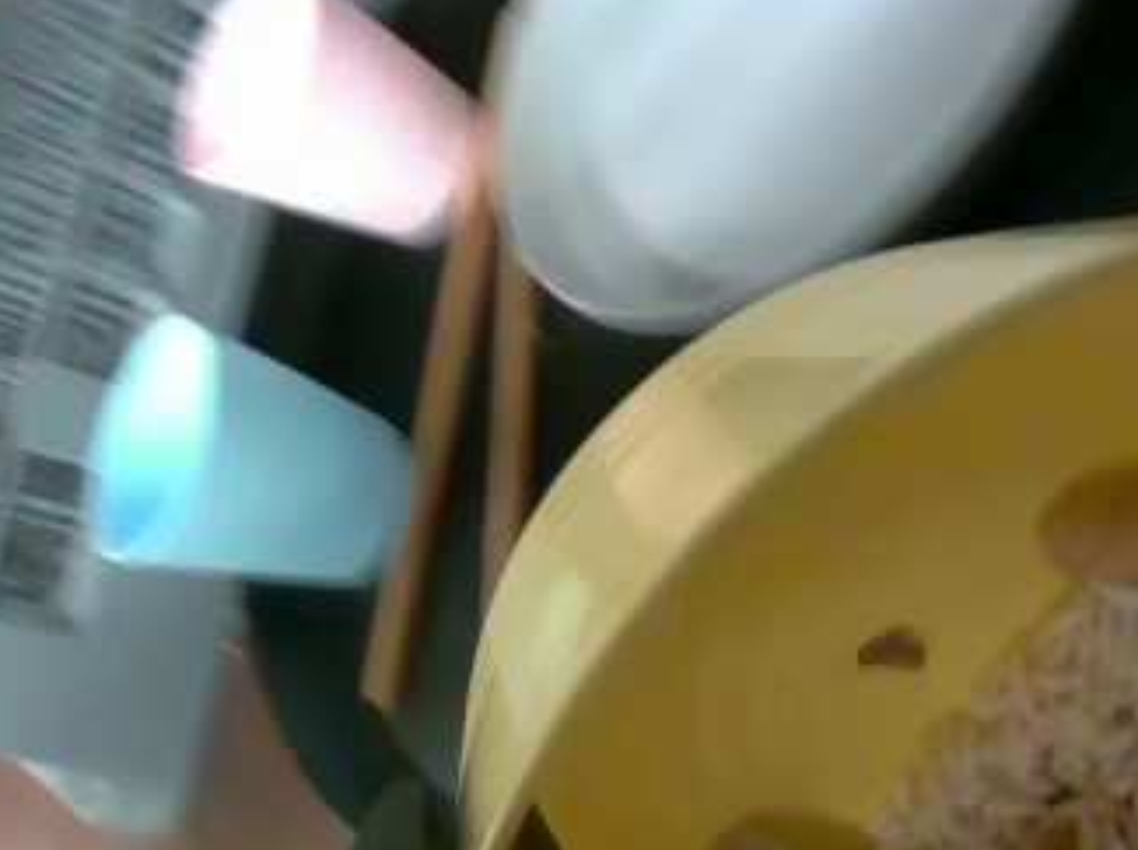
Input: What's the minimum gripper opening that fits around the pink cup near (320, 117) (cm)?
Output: around 6.5 cm
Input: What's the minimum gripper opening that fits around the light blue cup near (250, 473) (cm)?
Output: around 6.6 cm
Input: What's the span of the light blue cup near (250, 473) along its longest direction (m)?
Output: around 0.105 m
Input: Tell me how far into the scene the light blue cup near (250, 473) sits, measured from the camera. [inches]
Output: around 13.0 in
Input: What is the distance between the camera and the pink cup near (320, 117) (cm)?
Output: around 35.5 cm
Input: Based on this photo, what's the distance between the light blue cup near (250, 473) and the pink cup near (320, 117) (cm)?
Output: around 11.5 cm
